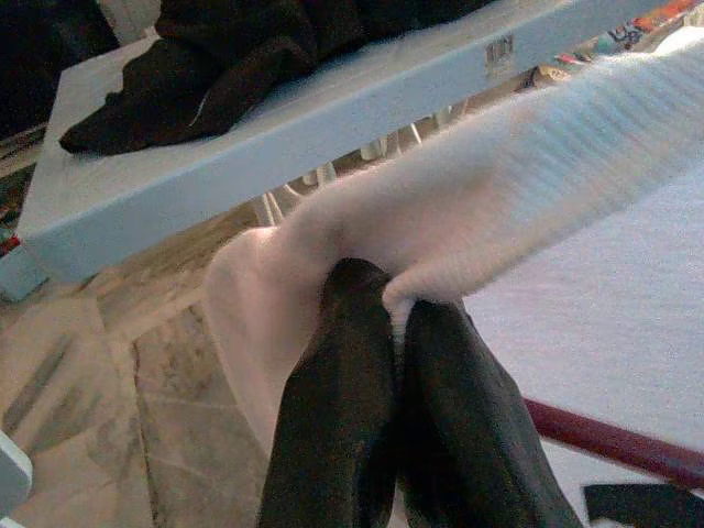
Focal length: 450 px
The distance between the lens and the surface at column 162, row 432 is 1019 millimetres.
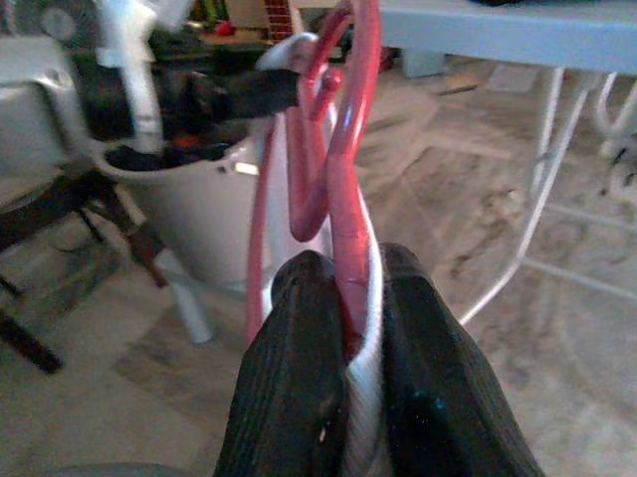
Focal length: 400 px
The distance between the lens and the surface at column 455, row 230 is 1164 millimetres.
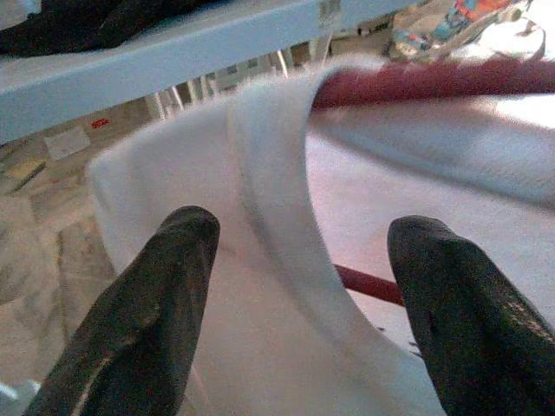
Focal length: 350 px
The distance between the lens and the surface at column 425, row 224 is 92 millimetres.
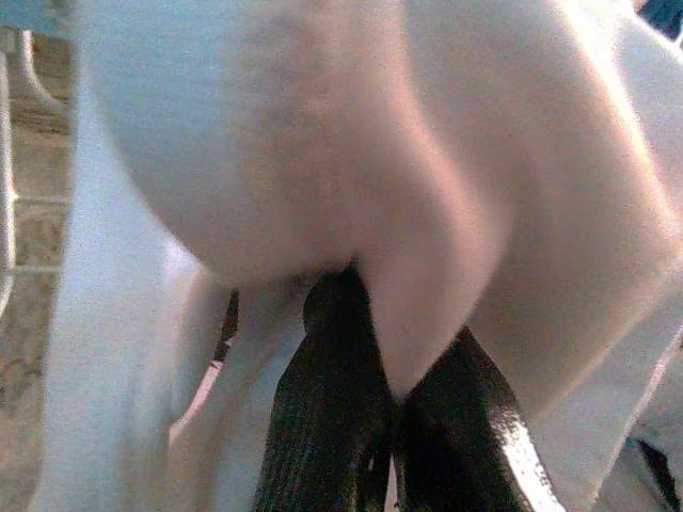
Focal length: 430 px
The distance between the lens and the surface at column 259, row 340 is 87 millimetres.
